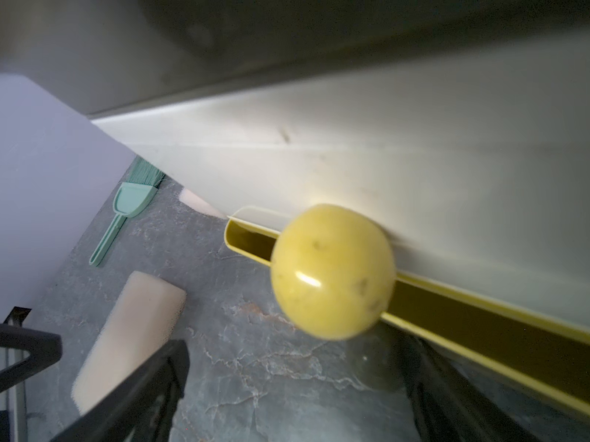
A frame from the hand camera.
the surface at column 16, row 112 vs the surface at column 295, row 378, which is further away
Reply in plain English.
Farther: the surface at column 16, row 112
Please report the distance between the lens and the surface at column 48, row 318. Reply in plain English.
Approximately 15.5 inches.
Which one is closer up, the surface at column 301, row 332 or the surface at column 1, row 169? Reply in plain English.
The surface at column 301, row 332.
Estimate how far the surface at column 42, row 312 lies from the surface at column 134, row 415 in the physical scene. Reply in plain English.
About 20.4 inches apart.
